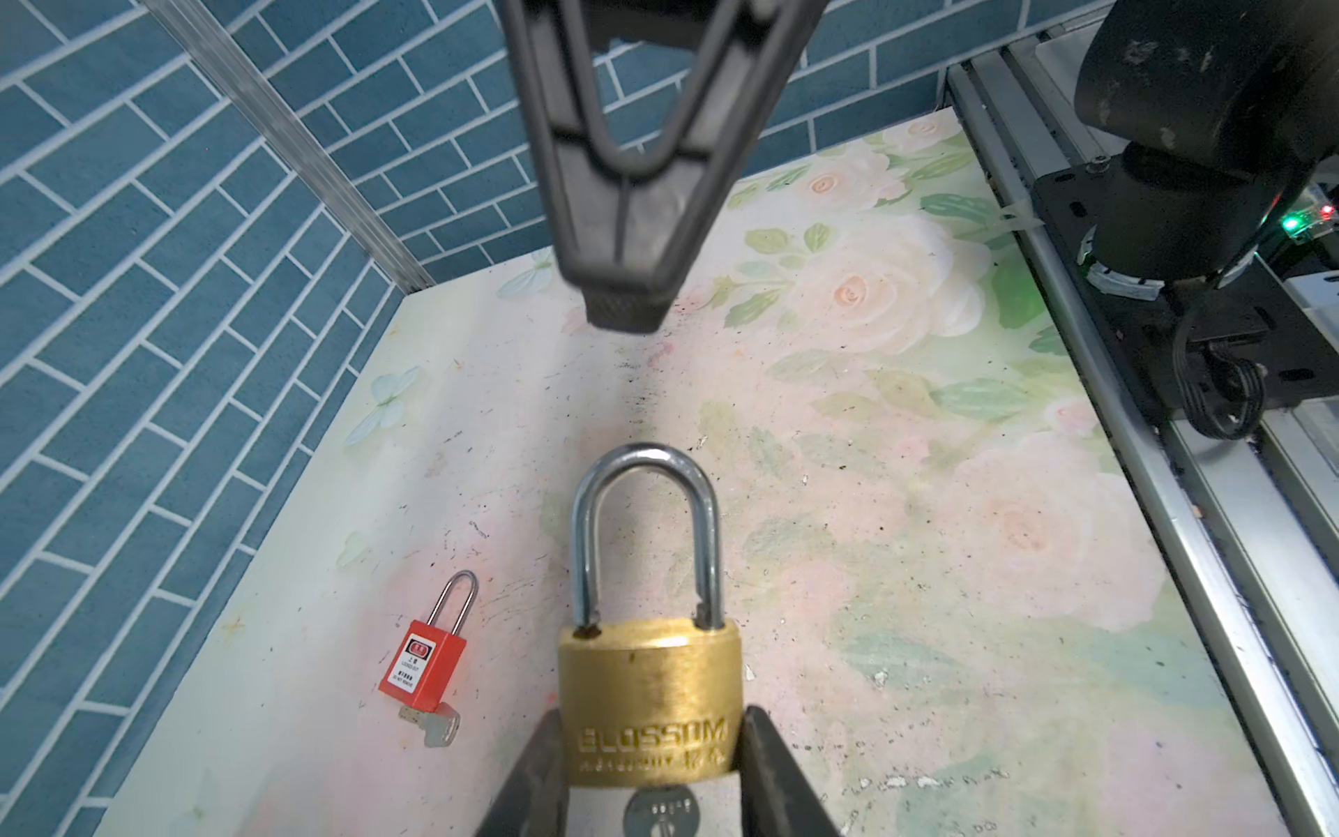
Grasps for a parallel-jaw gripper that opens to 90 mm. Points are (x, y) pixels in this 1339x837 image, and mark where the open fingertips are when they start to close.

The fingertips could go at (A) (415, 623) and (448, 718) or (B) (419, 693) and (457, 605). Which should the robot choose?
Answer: A

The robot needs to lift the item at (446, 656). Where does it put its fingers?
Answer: [[420, 737], [440, 607]]

